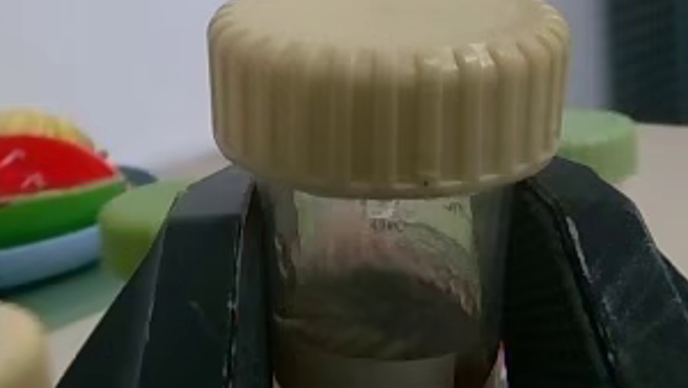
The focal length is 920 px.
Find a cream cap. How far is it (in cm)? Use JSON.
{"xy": [365, 83], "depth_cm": 7.0}
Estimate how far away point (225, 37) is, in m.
0.078
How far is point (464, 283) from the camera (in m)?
0.081
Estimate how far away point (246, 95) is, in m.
0.076
